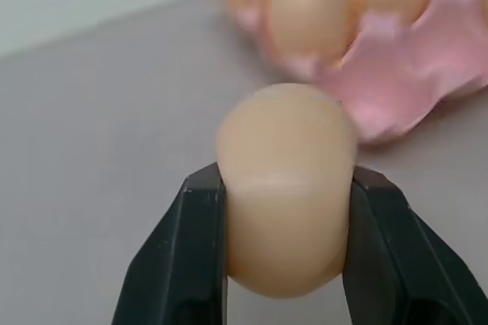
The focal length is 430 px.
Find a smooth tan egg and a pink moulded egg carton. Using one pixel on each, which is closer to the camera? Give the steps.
Smooth tan egg: pixel (286, 142), depth ≈ 8.7 cm
Pink moulded egg carton: pixel (397, 70), depth ≈ 19.0 cm
Compare the depths: 8.7 < 19.0
Closer to the camera: smooth tan egg
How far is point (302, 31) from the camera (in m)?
0.190
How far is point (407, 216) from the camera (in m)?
0.074
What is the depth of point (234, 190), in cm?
8.3
